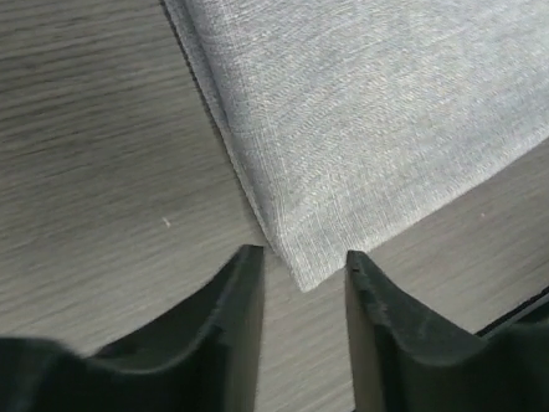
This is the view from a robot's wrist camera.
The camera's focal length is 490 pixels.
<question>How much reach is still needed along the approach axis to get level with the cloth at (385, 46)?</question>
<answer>69 millimeters from the fingertips.</answer>
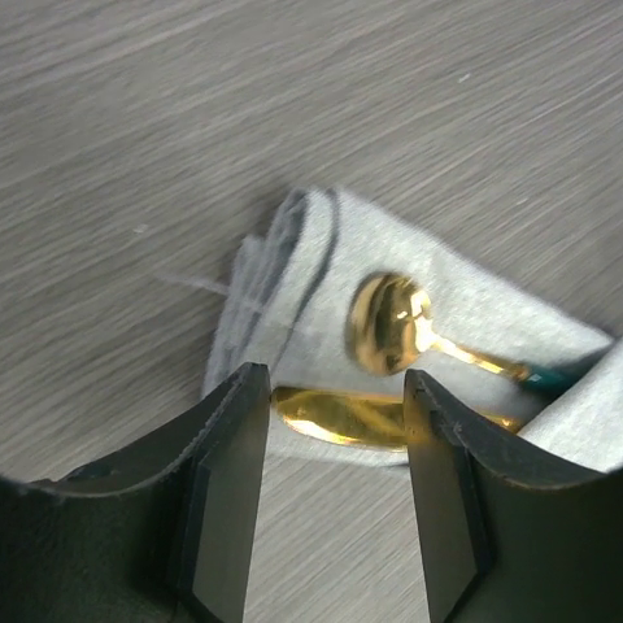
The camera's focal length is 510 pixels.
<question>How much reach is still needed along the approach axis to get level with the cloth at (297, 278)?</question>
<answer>44 millimeters from the fingertips.</answer>
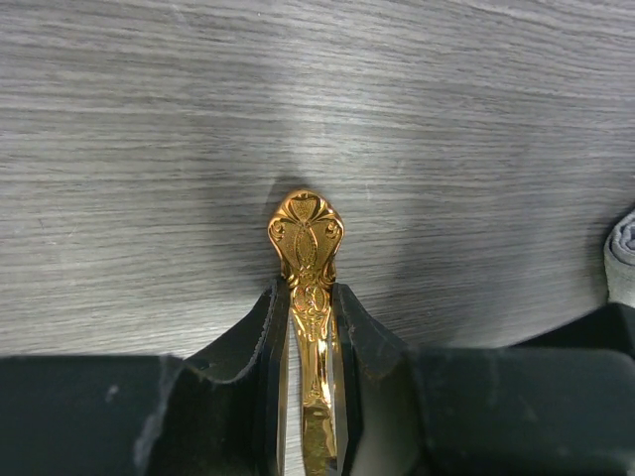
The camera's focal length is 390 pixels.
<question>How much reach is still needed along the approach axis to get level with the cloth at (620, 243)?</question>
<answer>42 millimeters from the fingertips.</answer>
